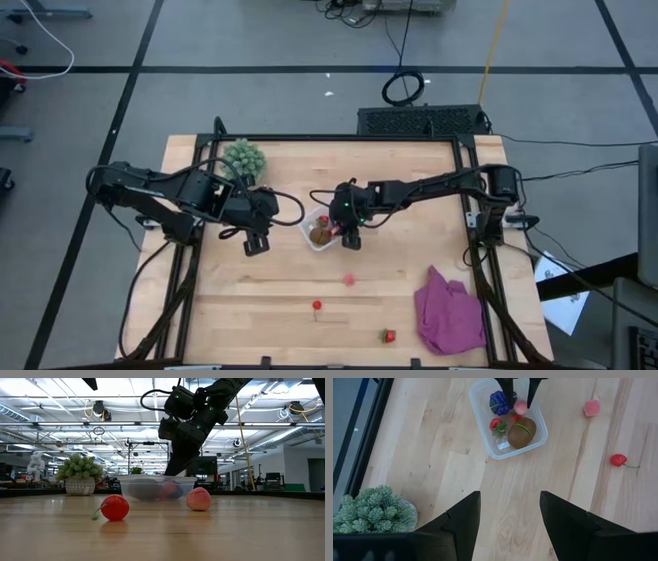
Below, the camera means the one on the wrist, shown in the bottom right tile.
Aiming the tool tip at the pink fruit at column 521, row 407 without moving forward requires 4.0 cm right and 6.4 cm up.
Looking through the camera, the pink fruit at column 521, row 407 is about 34.2 cm away.
